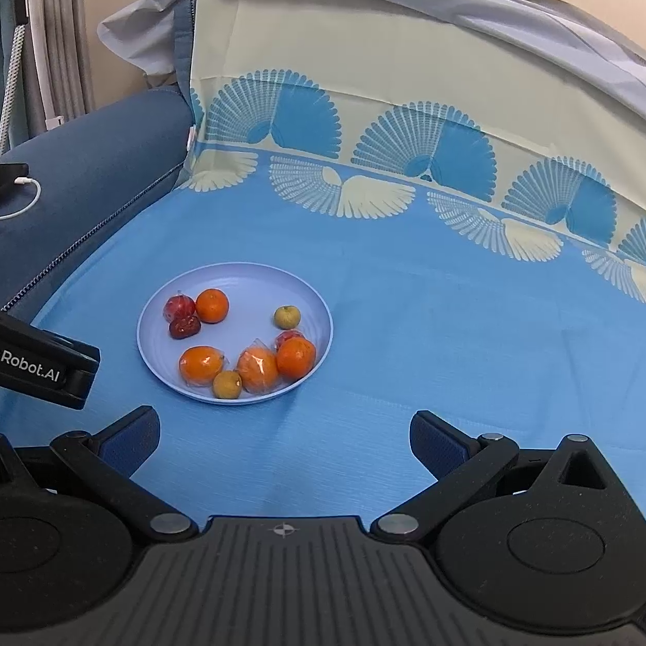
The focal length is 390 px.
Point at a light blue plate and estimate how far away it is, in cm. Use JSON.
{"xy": [255, 290], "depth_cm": 45.1}
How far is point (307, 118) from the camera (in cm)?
65.2
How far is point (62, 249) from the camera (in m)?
0.431
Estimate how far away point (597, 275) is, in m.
0.523
